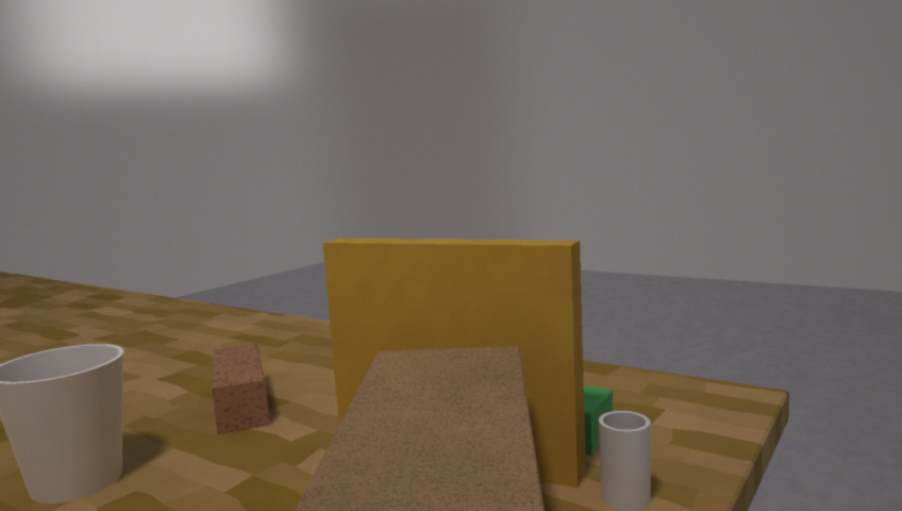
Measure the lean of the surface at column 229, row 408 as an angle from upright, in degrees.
~0 degrees.
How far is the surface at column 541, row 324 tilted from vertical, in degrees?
~0 degrees.
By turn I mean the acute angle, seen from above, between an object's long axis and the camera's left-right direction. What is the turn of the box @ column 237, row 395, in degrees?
~71 degrees.
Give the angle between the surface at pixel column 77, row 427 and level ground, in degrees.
~82 degrees.
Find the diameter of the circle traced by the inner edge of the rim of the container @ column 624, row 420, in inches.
~1 inch.
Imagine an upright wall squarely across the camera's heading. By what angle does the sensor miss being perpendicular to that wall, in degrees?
~81 degrees.
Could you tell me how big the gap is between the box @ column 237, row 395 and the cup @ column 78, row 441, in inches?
~3 inches.
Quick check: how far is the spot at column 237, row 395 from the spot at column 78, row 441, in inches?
~5 inches.
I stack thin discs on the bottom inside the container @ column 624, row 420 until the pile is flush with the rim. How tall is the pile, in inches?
~2 inches.
